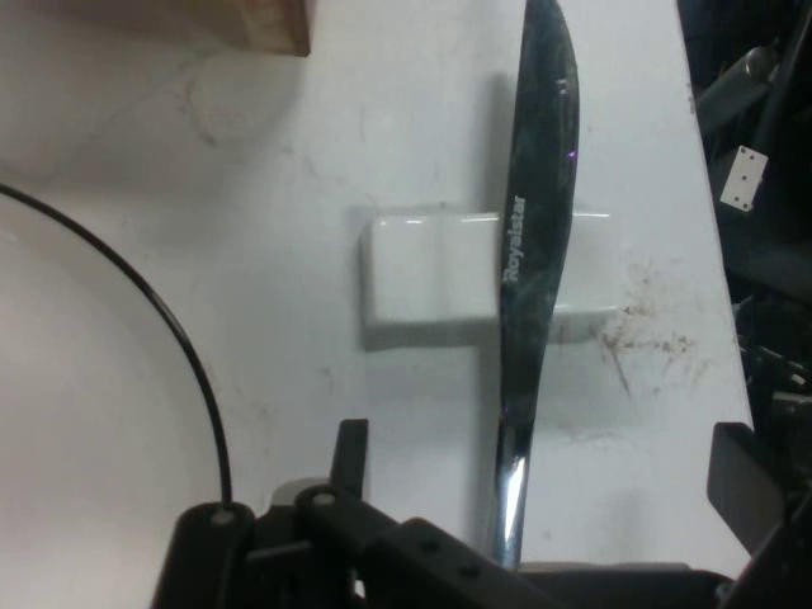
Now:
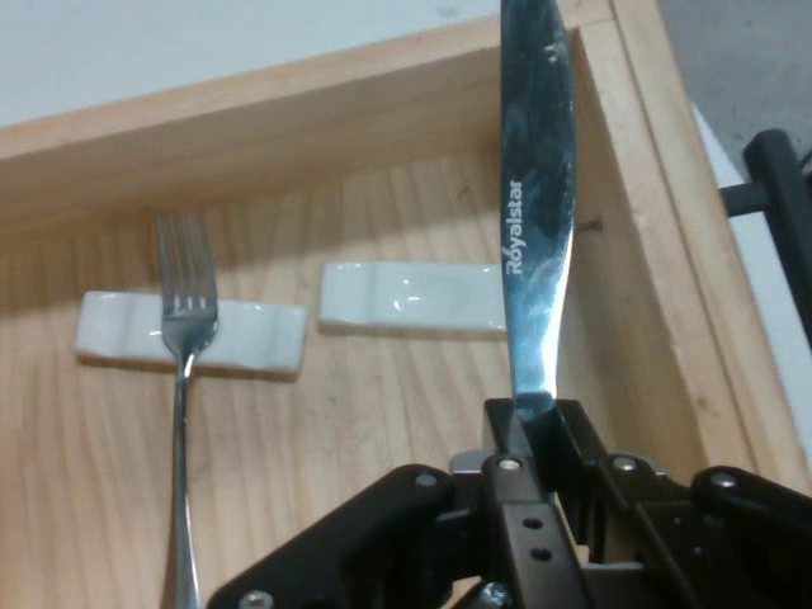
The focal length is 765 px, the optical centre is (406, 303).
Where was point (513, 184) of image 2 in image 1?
moved
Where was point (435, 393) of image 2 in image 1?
out of view
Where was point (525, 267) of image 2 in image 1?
moved
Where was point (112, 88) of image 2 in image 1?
out of view
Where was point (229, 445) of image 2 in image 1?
out of view
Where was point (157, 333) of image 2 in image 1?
out of view
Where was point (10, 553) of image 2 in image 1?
out of view
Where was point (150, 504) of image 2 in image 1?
out of view
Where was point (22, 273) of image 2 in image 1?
out of view
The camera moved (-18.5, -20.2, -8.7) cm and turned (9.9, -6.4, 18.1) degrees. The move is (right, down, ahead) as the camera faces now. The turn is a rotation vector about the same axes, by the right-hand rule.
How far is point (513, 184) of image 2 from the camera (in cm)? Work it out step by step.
Match in image 1: it moved, so can't triangulate
Depth: about 17.8 cm
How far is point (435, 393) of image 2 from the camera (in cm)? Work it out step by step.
Match in image 1: out of view, so can't triangulate
Depth: about 38.5 cm
